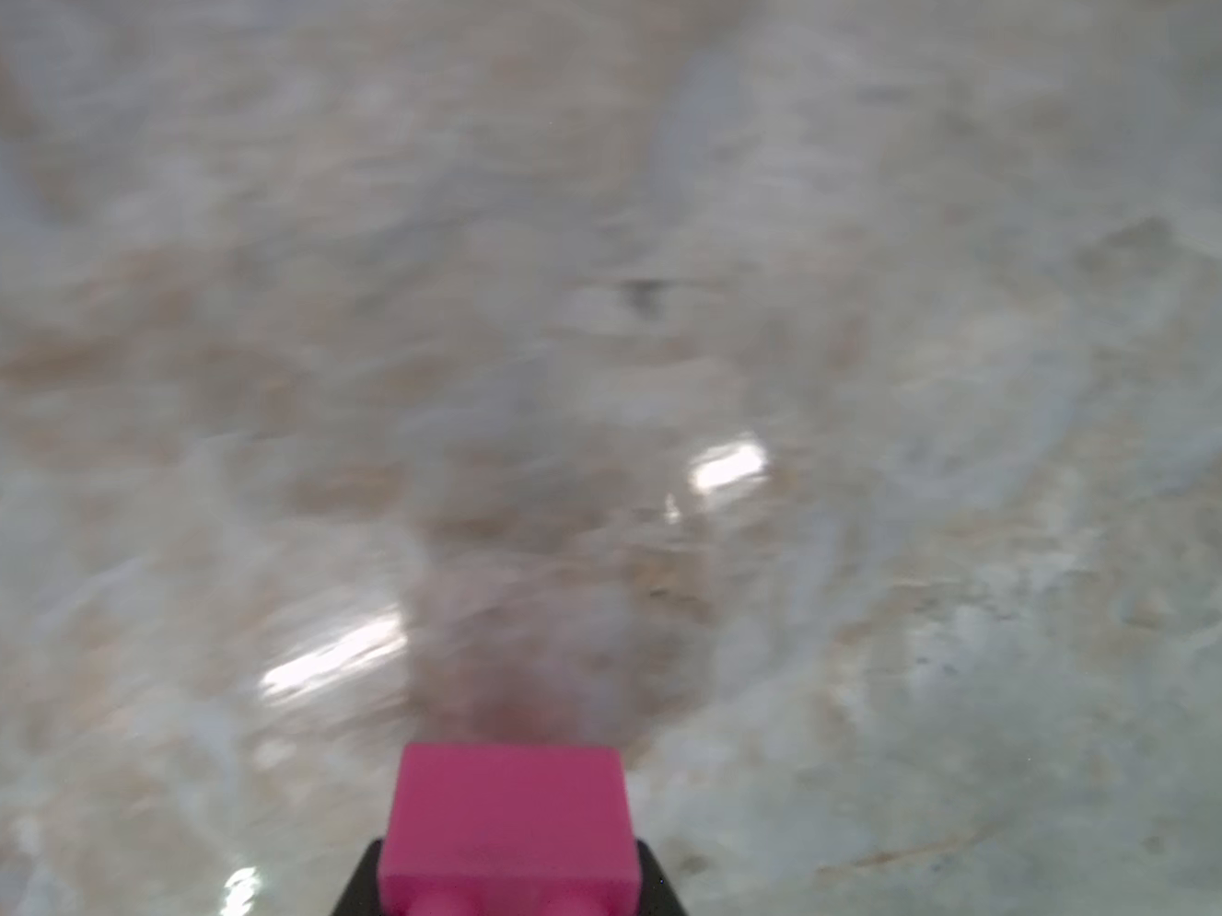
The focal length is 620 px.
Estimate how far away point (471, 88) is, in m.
0.070
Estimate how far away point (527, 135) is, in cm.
7.2
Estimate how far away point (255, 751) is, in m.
0.109
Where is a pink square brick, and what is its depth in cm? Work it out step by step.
Position in the image: (509, 874)
Opposite edges: (381, 898), (636, 901)
Size in pixels = sqrt((636 - 381)^2 + (901 - 898)^2) = 255 px
Physical size: about 3.1 cm
Depth = focal length * physical size / size in pixels = 620 * 3.1 / 255 = 7.5 cm
